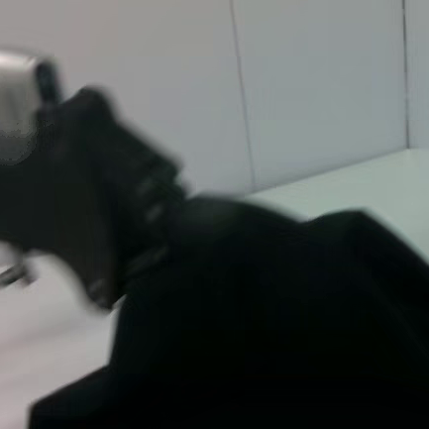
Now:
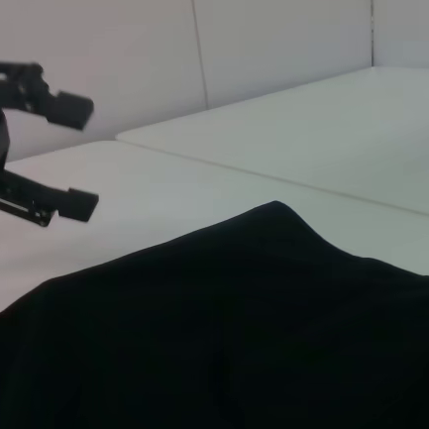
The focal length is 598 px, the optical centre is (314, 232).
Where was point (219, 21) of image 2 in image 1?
[265, 110]
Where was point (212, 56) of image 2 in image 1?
[258, 142]
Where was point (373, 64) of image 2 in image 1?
[408, 146]
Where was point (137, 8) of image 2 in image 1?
[193, 102]
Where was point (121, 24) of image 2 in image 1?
[178, 116]
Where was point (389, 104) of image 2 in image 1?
[422, 184]
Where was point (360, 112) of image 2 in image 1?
[394, 192]
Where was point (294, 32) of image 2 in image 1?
[333, 117]
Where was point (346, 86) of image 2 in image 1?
[381, 166]
